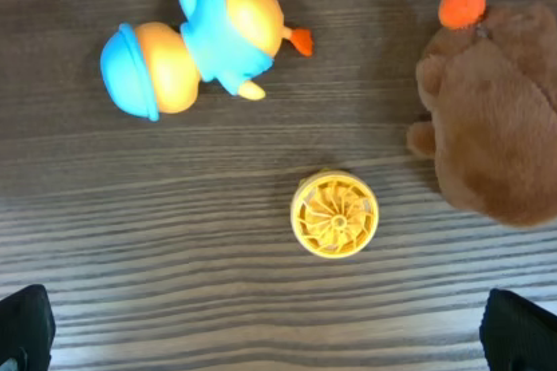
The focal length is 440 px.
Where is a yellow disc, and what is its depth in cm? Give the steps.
Pixel: (335, 205)
Endpoints: (291, 214), (378, 214)
Apparent span = 378 − 291 = 87 px
Actual span ≈ 5.1 cm
Depth = focal length × actual span ÷ apparent span = 440 × 5.1 ÷ 87 = 25.8 cm
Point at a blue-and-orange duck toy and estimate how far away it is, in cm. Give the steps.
Pixel: (222, 48)
Endpoints: (100, 59), (283, 21)
Apparent span = √((283 − 100)² + (59 − 21)²) = 187 px
Actual span ≈ 9.8 cm
Depth = focal length × actual span ÷ apparent span = 440 × 9.8 ÷ 187 = 23.1 cm
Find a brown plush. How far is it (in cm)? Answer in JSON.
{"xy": [522, 138], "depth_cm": 18.8}
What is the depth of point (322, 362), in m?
0.287
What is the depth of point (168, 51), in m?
0.227
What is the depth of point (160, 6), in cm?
26.3
